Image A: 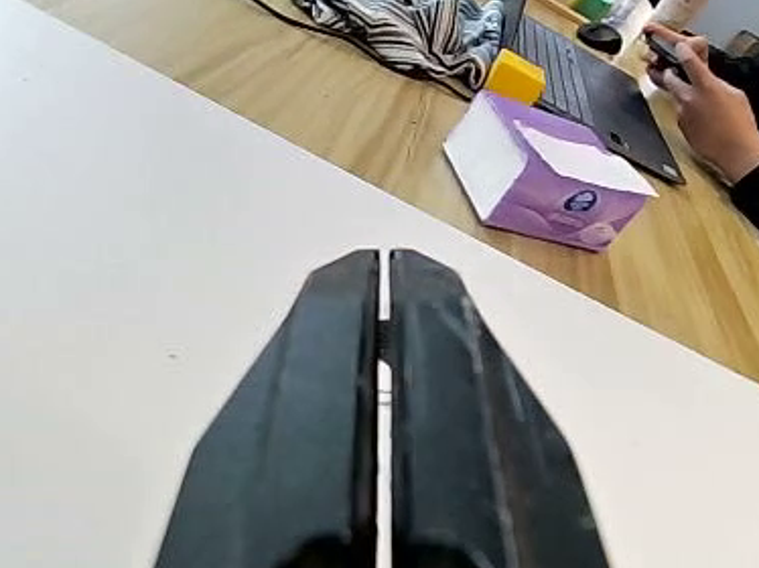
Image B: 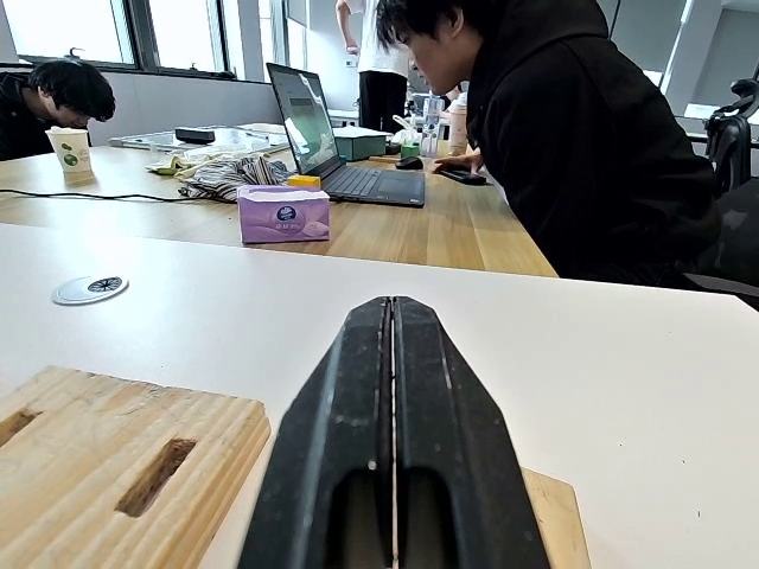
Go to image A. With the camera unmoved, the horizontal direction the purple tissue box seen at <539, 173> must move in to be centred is left.
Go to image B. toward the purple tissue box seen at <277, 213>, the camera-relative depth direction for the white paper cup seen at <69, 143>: closer
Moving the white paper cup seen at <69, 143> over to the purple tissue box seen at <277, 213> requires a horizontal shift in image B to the right.
